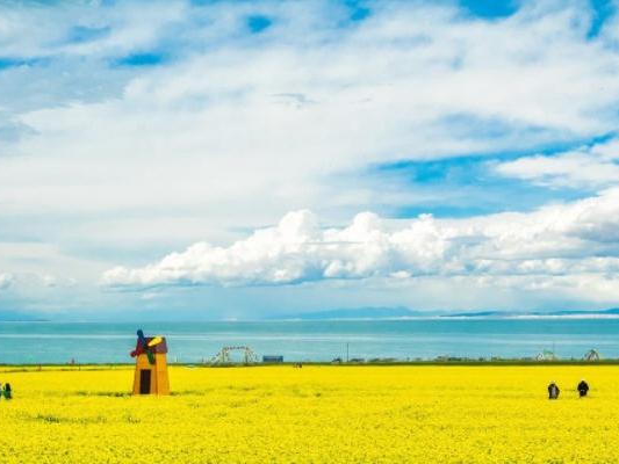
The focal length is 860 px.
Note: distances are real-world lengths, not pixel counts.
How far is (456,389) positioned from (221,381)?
18.4 m

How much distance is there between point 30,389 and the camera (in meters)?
58.1

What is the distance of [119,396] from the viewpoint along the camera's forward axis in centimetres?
5256

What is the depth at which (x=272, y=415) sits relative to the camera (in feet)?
135

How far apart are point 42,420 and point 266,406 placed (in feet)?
38.4

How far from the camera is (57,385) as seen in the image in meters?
61.0

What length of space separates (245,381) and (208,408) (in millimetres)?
19801

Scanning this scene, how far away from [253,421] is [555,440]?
43.8 feet

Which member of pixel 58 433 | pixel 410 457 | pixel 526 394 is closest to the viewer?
pixel 410 457

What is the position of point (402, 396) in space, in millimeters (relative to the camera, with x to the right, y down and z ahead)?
(5593, 9903, 51678)

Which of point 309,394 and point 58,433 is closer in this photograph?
point 58,433

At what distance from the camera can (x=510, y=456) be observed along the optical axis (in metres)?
29.1

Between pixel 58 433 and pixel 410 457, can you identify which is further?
pixel 58 433

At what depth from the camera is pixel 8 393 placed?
1983 inches

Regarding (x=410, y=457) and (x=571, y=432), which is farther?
(x=571, y=432)

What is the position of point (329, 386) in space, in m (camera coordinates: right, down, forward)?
(1.36, 10.67, 58.93)

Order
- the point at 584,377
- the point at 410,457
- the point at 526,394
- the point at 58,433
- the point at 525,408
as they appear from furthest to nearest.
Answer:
the point at 584,377 → the point at 526,394 → the point at 525,408 → the point at 58,433 → the point at 410,457

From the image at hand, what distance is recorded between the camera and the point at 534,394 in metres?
52.2

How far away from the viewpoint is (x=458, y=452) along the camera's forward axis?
97.4 ft

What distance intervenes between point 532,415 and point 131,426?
18702mm

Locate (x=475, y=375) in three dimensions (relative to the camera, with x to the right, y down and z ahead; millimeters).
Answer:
(13542, 11706, 70074)

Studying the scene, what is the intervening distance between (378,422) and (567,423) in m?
8.23

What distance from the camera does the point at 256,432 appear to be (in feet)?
115
